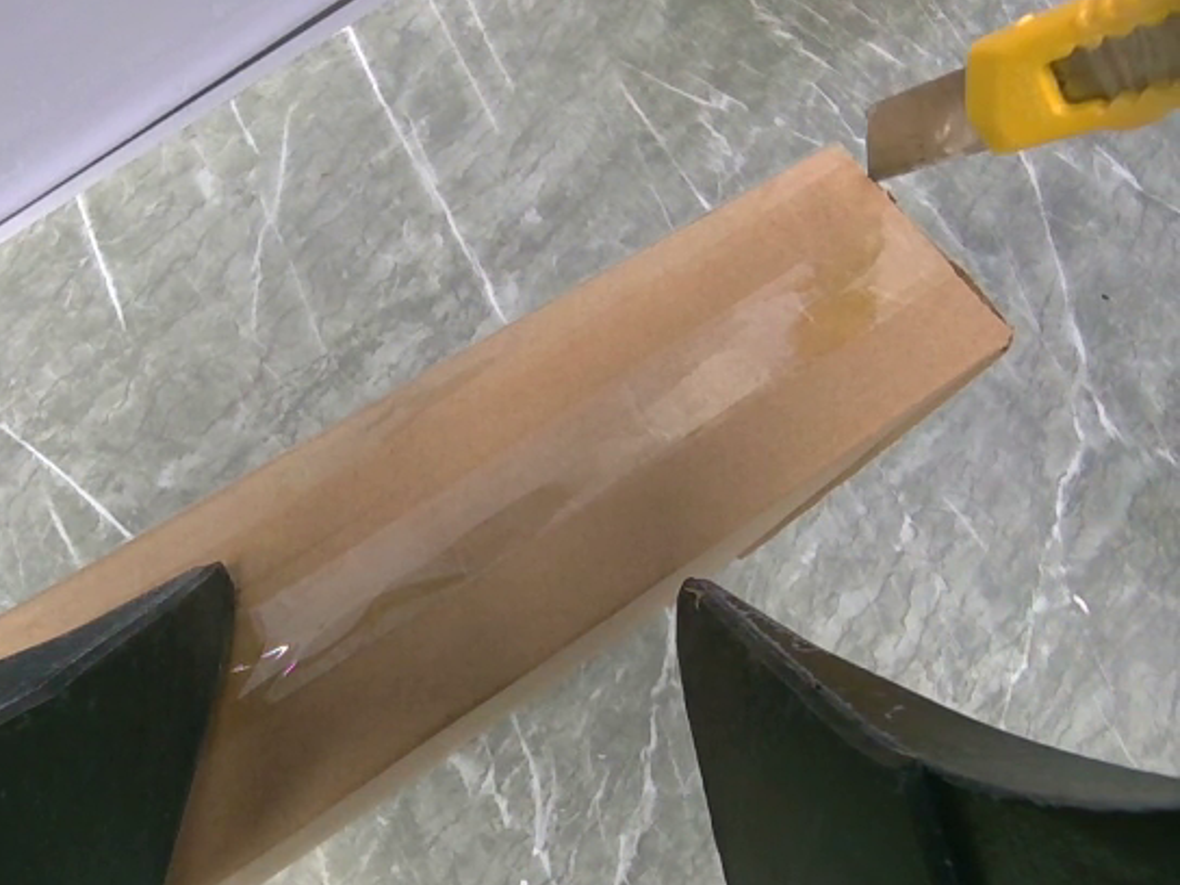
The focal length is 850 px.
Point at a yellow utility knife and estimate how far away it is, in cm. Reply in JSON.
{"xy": [1089, 63], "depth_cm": 14.1}
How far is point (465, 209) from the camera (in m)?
0.387
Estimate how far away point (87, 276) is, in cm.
35.8
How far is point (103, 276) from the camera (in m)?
0.359
